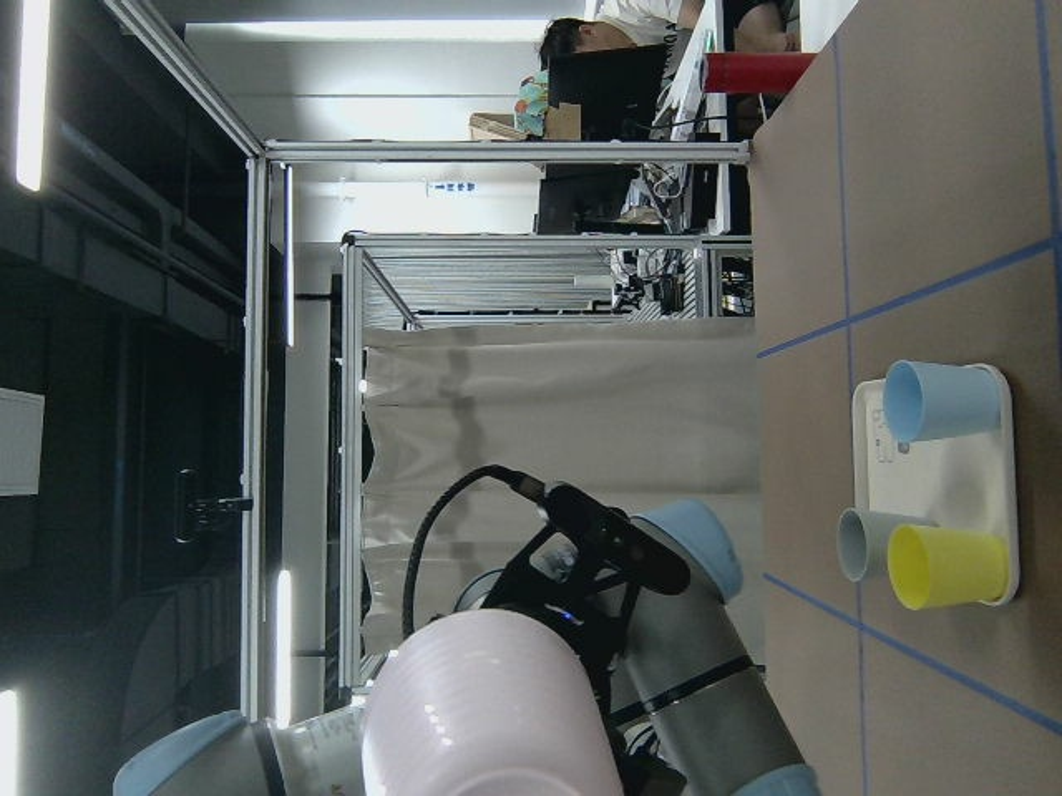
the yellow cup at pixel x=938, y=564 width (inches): 2.6
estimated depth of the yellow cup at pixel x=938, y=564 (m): 0.658
